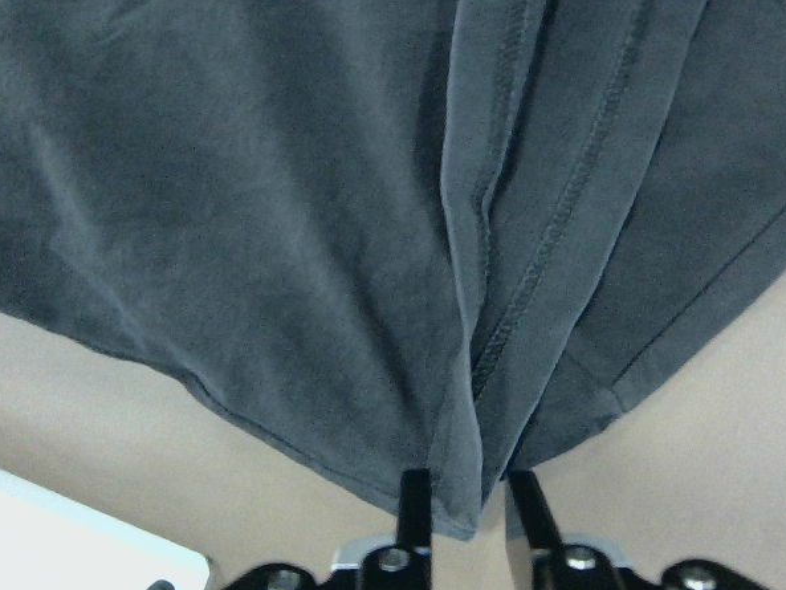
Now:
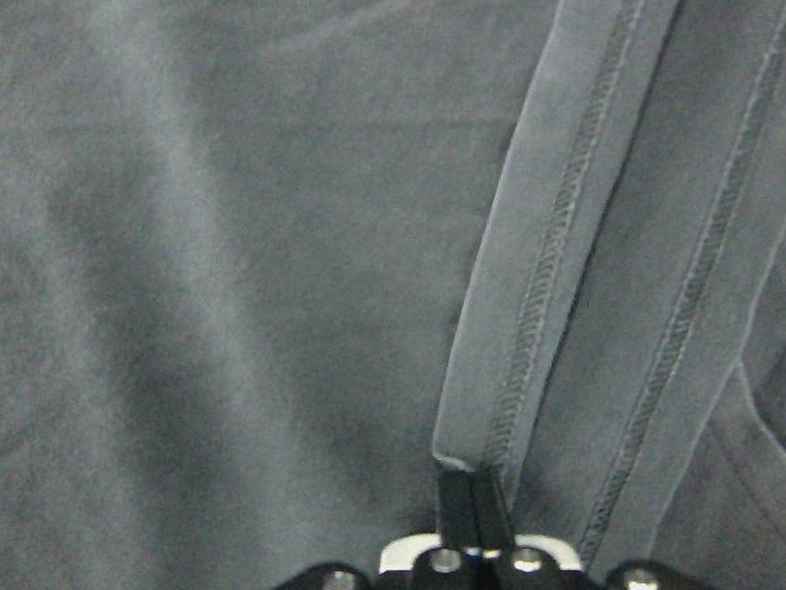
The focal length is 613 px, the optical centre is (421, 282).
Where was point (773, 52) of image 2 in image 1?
out of view
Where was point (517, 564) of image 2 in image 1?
on the gripper
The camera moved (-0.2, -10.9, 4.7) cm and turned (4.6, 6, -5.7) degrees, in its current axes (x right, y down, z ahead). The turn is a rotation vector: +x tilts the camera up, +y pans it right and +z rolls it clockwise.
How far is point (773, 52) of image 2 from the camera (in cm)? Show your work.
Match in image 1: out of view, so can't triangulate
Depth ≈ 17.0 cm
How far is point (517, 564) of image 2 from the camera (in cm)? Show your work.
Match in image 1: it moves with the camera, so can't triangulate
Depth ≈ 10.4 cm
